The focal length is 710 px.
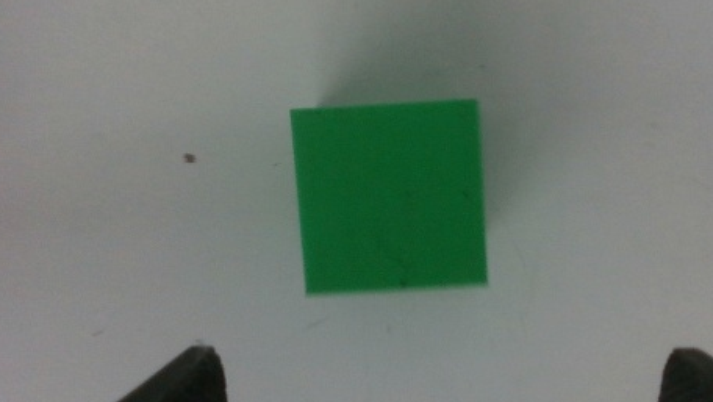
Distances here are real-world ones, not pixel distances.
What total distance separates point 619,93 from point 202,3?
138 millimetres

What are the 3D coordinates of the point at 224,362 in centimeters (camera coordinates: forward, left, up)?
(25.0, 4.6, -5.6)

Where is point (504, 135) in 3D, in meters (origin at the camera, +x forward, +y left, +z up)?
(0.233, -0.049, 0.022)

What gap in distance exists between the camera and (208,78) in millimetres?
236

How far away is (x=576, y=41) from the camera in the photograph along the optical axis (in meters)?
0.23

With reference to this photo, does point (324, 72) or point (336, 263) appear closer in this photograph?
point (336, 263)

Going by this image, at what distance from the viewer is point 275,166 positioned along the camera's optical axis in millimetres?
239

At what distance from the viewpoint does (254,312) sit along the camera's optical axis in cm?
24.7

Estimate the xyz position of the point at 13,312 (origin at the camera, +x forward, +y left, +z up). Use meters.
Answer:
(0.251, 0.118, -0.038)

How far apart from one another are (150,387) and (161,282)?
0.493 ft

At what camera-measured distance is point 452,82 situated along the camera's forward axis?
0.759ft

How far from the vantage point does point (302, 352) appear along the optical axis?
0.25 metres

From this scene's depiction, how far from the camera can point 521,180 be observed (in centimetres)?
23.4

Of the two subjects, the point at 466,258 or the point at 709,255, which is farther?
the point at 709,255

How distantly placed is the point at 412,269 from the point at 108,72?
123mm

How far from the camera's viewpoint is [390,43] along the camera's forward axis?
231 mm

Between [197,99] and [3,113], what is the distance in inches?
2.51

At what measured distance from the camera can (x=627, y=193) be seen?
232 millimetres

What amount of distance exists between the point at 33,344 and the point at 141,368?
0.124 ft

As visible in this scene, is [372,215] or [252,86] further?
[252,86]

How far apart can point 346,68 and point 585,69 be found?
0.256 feet
